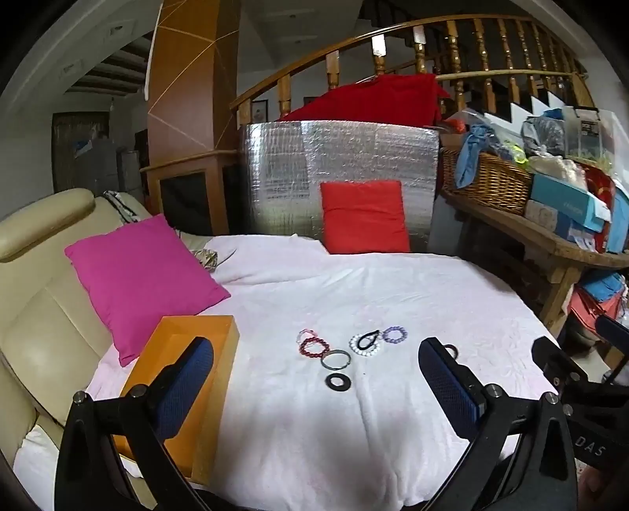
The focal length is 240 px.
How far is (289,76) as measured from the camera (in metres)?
0.916

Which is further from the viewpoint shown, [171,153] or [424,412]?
[171,153]

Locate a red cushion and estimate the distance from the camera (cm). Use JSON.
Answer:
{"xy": [363, 215], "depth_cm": 105.2}

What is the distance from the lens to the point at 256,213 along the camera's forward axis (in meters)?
1.207

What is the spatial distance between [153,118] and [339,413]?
1.297 meters

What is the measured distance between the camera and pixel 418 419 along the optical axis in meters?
0.330

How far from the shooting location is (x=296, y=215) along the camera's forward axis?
47.69 inches

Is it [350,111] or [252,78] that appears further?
[252,78]

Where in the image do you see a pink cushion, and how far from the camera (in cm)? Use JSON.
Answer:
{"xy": [145, 278], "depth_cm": 51.0}

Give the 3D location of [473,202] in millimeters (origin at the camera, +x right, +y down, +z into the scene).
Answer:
(656, -277, 811)

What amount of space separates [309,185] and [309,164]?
10.9 cm

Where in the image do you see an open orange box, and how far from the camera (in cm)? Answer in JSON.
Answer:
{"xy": [221, 373], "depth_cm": 38.9}

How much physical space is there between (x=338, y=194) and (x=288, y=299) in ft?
2.066

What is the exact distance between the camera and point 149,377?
388 millimetres

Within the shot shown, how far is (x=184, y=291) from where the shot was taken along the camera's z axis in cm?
58.1

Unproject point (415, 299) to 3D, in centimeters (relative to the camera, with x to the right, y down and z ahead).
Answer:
(29.5, 8.8, 65.7)

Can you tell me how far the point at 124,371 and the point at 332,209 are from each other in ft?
3.343

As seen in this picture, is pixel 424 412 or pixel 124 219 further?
pixel 124 219

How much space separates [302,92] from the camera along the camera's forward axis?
281.7 centimetres

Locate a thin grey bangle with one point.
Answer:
(337, 359)

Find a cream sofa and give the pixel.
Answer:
[39,314]

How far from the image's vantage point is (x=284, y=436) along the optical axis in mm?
318

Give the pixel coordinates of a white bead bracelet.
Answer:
(365, 345)
